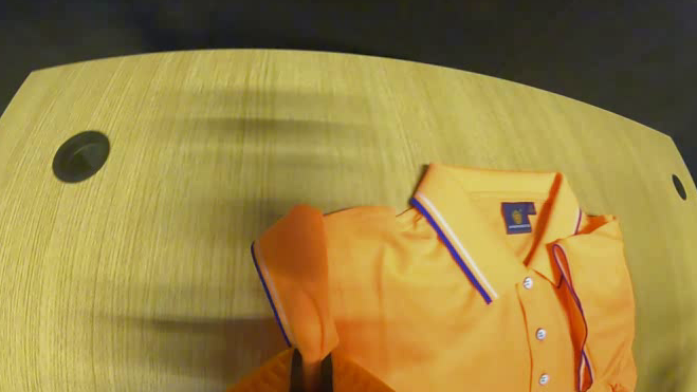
1. Tell me the distance between the spot at (282,284) and the orange polo shirt @ (479,322). Reply in plain English.
The distance is about 0.155 metres.
2. Estimate the camera's range to the orange polo shirt @ (479,322). Reply in plain English.
It's roughly 0.220 metres from the lens.
3. Okay, the spot at (287,278) versus the wooden table @ (110,269): which one's closer to the camera? Reply in plain English.
The spot at (287,278) is in front.
4. Distance from the wooden table @ (110,269) to the spot at (266,50)? Reply in plain English.
About 0.307 metres, straight-line.
5. between the spot at (282,284) and the spot at (512,110) which is further from camera
Reply in plain English.
The spot at (512,110) lies farther out.
6. For this image, determine the depth of the spot at (501,329). Reply in plain English.
The depth is 0.221 metres.
7. Tell me the distance between the camera and the spot at (552,293). Reply in plain English.
I'd estimate 0.246 metres.
